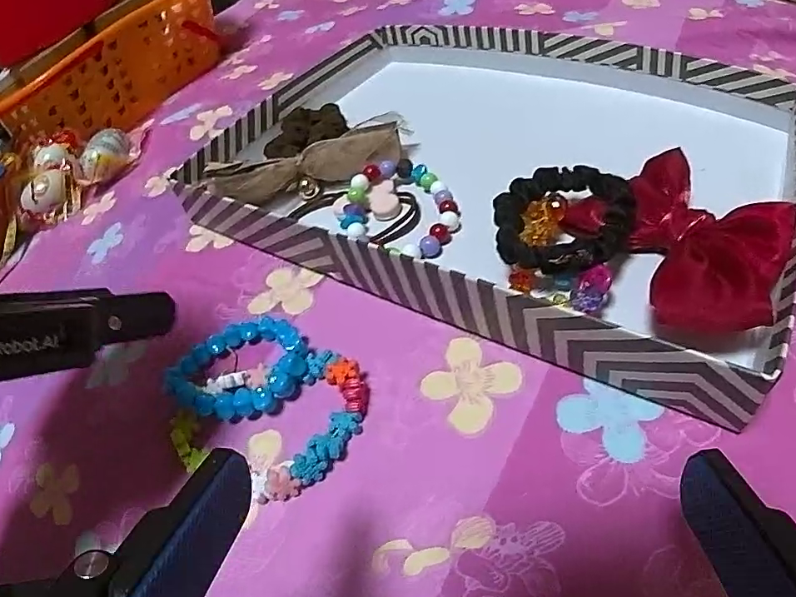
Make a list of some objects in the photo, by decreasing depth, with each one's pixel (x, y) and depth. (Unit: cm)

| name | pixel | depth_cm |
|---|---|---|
| brown hair scrunchie | [300, 127] | 30.2 |
| beige fabric bow | [333, 160] | 27.5 |
| colorful star bead bracelet | [371, 191] | 26.8 |
| black hair scrunchie | [576, 256] | 19.4 |
| colorful star bead bracelet | [231, 397] | 19.3 |
| colorful bead bracelet | [587, 291] | 19.3 |

